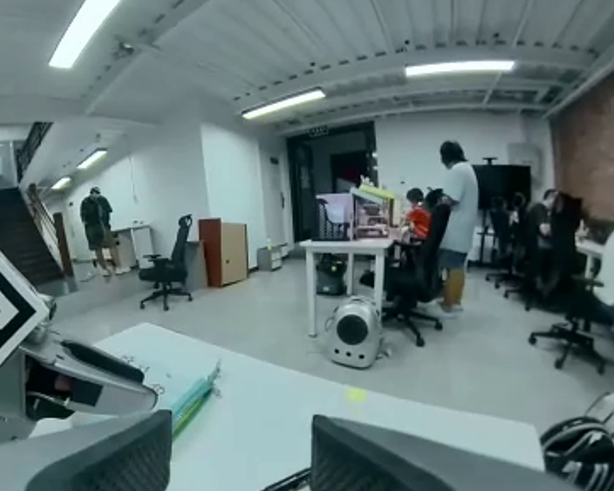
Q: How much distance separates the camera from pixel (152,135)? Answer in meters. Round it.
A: 3.75 meters
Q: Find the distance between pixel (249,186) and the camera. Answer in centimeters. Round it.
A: 433 centimeters
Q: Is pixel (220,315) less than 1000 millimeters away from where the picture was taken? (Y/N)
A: N
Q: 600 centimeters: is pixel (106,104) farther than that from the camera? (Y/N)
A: N
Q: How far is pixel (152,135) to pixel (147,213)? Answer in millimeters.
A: 1359 millimeters
